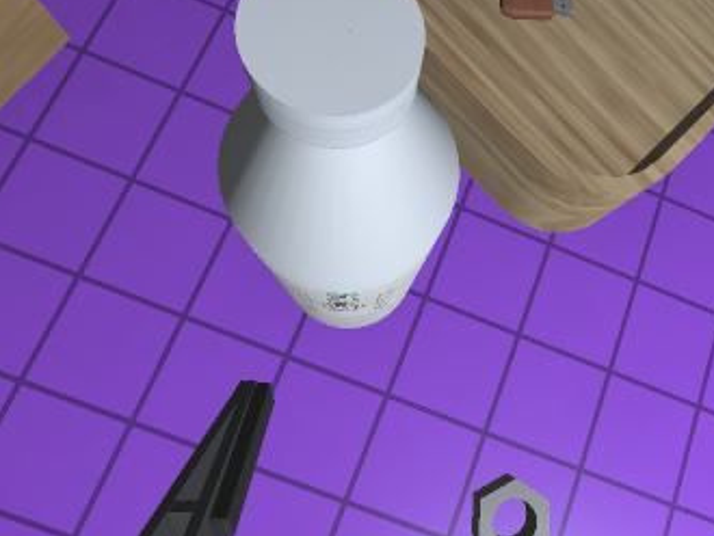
Prompt: For this image, is the nut at pixel (526, 534) less than 500 millimetres away from the camera?
Response: yep

Prompt: Pixel (316, 530) to the nut at pixel (526, 534), how far in millimeters?
Response: 95 millimetres

Prompt: I'd like the distance from the camera to pixel (141, 210). I need it in millimeters.
Response: 295 millimetres

Prompt: is the bottle at pixel (336, 91) behind the USB stick at pixel (533, 3) depth-wise
Response: nope

Prompt: how far away is pixel (652, 390) from the camera in this shot
I need it in millimeters.
Response: 275 millimetres

Prompt: What's the depth to pixel (702, 63) in millimeters?
Response: 305 millimetres

